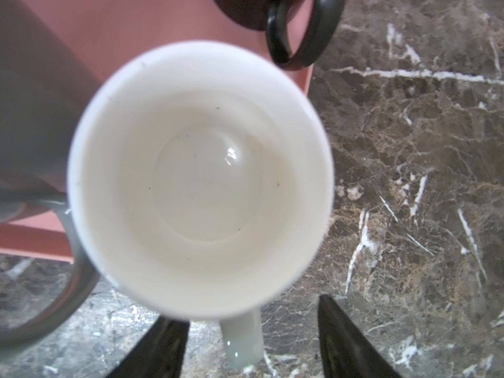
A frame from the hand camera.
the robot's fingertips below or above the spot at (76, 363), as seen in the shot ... above
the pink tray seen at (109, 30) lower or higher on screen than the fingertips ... higher
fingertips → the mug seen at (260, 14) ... 16.6 cm
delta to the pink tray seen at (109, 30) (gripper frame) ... left by 9.2 cm, then up by 11.1 cm, then forward by 9.8 cm
